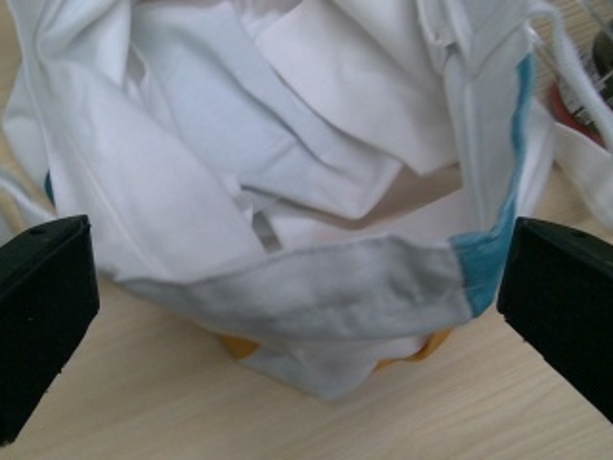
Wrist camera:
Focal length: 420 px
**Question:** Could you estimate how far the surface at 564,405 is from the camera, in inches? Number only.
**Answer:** 9.0

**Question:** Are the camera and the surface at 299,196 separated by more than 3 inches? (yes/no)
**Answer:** yes

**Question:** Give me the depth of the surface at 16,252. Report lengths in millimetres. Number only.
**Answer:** 70

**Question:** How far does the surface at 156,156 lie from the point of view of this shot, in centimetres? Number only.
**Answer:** 18.3

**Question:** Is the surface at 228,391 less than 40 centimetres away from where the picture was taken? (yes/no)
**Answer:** yes

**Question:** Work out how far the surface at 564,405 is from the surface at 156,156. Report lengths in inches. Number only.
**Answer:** 9.6

